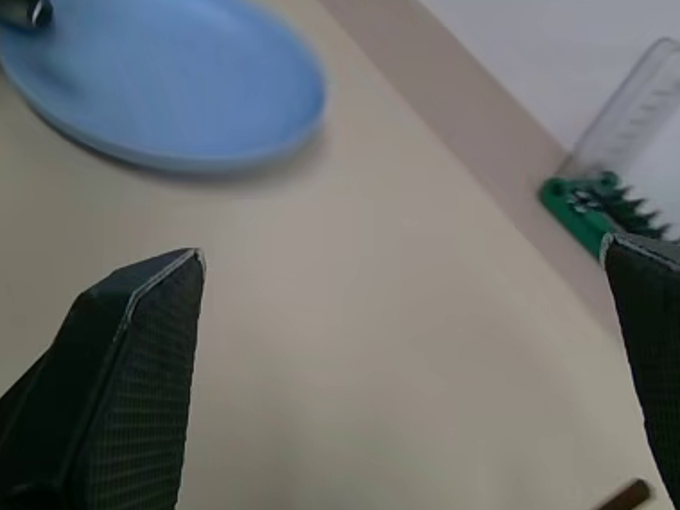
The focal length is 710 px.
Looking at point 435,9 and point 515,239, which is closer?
point 515,239

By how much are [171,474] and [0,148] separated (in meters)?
0.282

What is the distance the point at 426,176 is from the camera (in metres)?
0.503

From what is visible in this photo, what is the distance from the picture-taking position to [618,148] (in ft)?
2.080

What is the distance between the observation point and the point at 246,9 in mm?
494

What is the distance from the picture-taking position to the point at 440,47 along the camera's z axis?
71.9 centimetres

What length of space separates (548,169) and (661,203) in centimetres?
10.3

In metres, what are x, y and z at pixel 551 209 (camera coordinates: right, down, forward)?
(0.169, -0.037, 0.564)

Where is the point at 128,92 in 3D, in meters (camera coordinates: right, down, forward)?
(-0.117, -0.090, 0.387)

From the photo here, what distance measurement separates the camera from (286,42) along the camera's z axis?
1.613ft

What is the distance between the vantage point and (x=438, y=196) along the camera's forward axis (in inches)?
19.28

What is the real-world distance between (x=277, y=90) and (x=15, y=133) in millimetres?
174

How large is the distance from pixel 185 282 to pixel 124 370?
0.026m

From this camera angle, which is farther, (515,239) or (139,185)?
(515,239)

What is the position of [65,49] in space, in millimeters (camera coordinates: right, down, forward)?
(-153, -114, 387)

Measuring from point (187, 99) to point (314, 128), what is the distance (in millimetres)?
78

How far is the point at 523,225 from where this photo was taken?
20.71 inches

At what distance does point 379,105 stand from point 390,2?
0.825 feet

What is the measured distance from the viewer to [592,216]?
556 millimetres

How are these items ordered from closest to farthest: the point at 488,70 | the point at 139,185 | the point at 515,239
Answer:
1. the point at 139,185
2. the point at 515,239
3. the point at 488,70

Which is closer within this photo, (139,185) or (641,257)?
(641,257)

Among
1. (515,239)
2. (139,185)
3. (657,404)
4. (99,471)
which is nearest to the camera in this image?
(99,471)

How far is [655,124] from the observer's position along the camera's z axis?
61.5 centimetres
